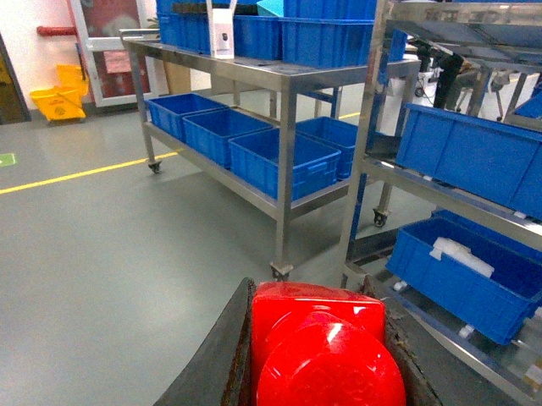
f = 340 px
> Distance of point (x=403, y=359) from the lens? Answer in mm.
70
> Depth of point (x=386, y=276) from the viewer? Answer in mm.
1334
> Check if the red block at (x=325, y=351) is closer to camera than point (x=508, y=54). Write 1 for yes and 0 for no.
1
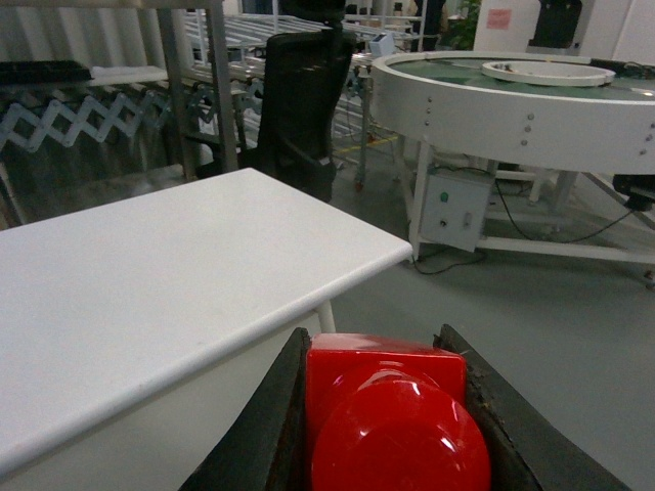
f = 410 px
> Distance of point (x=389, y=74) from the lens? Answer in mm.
1807
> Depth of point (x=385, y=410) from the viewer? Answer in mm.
64
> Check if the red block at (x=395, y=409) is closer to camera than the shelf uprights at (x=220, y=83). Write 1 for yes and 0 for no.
1
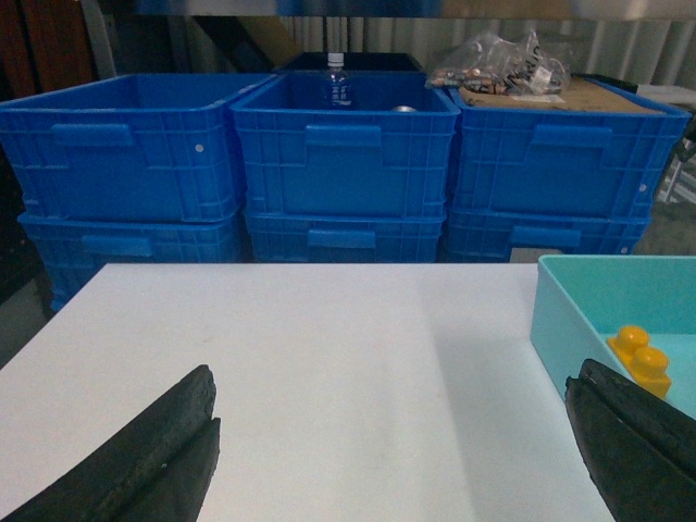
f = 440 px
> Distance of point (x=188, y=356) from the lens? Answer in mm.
475
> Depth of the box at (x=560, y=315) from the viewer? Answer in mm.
410
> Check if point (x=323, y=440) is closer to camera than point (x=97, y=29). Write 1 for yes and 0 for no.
1
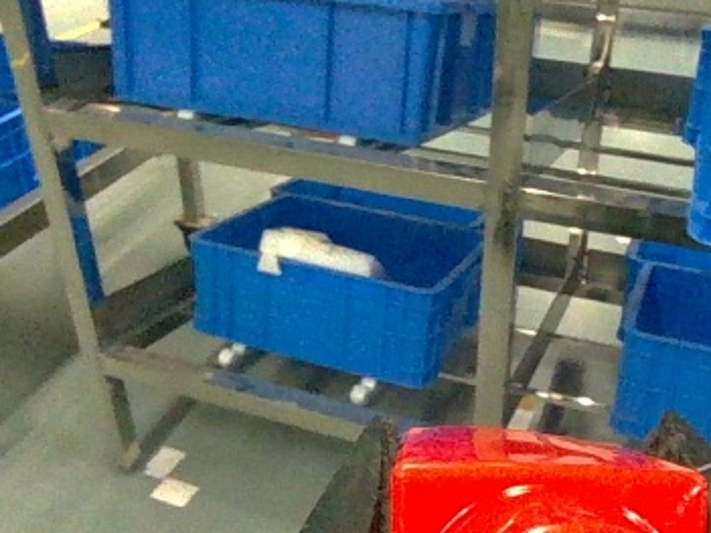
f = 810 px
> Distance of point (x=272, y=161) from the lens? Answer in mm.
1018
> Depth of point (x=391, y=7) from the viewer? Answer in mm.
936
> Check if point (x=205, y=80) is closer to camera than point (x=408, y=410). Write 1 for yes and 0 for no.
1
